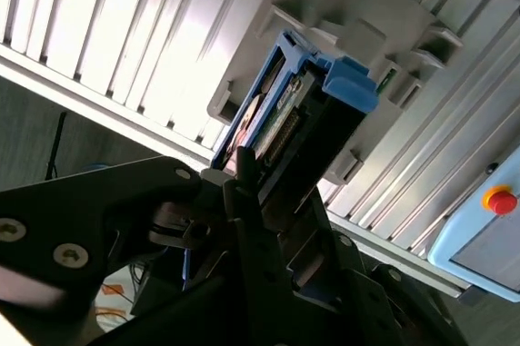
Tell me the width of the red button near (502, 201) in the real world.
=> 3.5 cm
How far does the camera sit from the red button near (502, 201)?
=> 43.7 cm
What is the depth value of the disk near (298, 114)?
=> 13.1 cm
